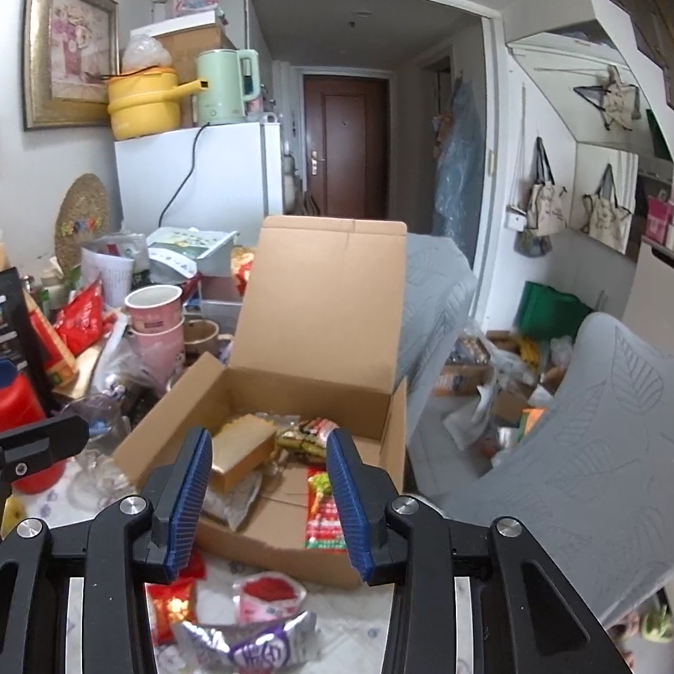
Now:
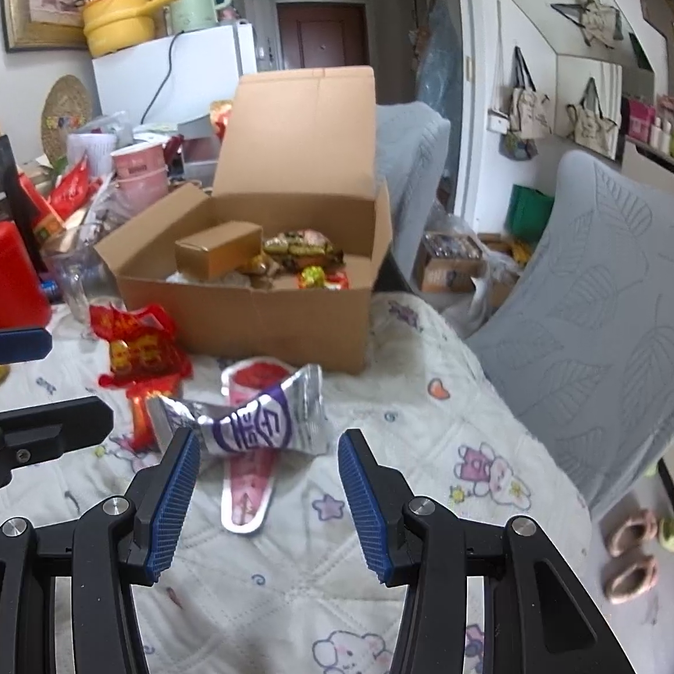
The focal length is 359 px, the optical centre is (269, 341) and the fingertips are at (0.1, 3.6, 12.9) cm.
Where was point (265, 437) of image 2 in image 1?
[269, 662]
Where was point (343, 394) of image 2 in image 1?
[336, 612]
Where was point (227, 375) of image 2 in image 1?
[238, 586]
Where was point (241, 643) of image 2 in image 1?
out of view
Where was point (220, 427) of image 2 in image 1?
[233, 654]
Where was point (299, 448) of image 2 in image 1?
[295, 661]
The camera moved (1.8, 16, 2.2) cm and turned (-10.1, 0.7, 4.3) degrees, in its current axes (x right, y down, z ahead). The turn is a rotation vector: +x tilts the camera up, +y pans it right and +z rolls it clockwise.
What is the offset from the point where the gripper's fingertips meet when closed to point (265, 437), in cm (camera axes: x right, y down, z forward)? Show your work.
Same point in image 1: (269, 662)
Lens distortion: too large to triangulate
Estimated depth ≈ 22.7 cm
Right of the camera = (x - centre x) · depth / focal length = (265 - 269) · 22.7 / 359 = -0.3 cm
Down from the camera = (y - centre y) · depth / focal length = (437 - 341) · 22.7 / 359 = 6.1 cm
From the fingertips = (right, down, depth) - fingertips = (-0.3, 6.1, 22.7) - (0.1, 3.6, 12.9) = (-0.4, 2.5, 9.8) cm
Between the fingers? no
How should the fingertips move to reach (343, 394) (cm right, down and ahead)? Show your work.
Same point in image 1: (336, 612)
Lens distortion: too large to triangulate
Estimated depth ≈ 29.0 cm
Right of the camera ≈ 6.2 cm
Down from the camera ≈ 4.4 cm
From the fingertips = (right, down, depth) - fingertips = (6.2, 4.4, 29.0) - (0.1, 3.6, 12.9) = (6.1, 0.8, 16.1) cm
Between the fingers? no
